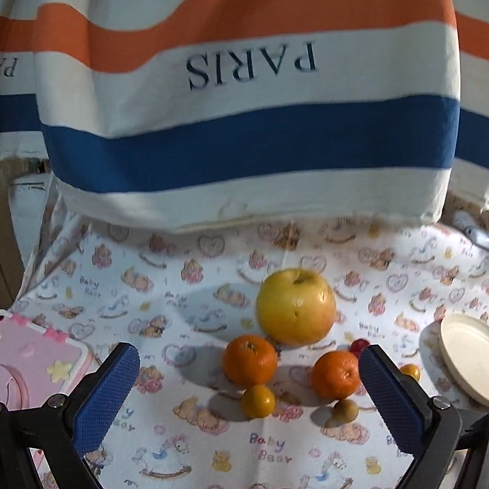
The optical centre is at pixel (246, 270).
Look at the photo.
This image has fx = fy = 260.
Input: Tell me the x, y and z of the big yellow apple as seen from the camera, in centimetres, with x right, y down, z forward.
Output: 4.8, 3.1, 24.6
